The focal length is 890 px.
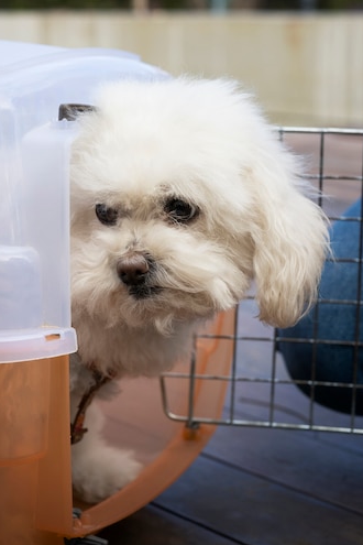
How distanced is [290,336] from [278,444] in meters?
0.26

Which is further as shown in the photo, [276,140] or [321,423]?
[321,423]

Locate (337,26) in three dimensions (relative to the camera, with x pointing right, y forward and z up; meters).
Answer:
(1.05, 5.98, 1.65)

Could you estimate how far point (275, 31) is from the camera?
617 centimetres

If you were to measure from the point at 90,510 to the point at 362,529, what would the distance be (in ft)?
1.35

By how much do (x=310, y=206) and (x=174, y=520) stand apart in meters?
0.52

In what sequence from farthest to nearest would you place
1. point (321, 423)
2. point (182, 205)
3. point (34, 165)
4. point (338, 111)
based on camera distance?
point (338, 111), point (321, 423), point (182, 205), point (34, 165)

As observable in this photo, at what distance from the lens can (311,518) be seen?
1350 mm

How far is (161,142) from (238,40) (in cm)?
550

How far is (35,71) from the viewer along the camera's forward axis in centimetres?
99

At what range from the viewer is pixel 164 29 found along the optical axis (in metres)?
6.63

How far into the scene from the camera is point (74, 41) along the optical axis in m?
6.79

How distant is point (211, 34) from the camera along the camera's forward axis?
6495 mm

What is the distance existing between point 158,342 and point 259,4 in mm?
11068

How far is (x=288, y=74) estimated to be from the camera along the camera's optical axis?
6137 mm

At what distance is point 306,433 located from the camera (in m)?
1.65

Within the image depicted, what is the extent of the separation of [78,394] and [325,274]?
44 centimetres

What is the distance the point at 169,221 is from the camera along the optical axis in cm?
111

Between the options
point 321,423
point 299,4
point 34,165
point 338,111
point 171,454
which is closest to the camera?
point 34,165

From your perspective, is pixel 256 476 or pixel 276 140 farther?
pixel 256 476

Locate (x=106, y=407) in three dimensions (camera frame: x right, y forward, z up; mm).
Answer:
(-136, 1615, -244)

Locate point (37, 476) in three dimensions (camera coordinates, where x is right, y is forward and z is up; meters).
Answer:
(-0.16, 1.02, -0.23)

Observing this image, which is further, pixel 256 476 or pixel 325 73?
pixel 325 73
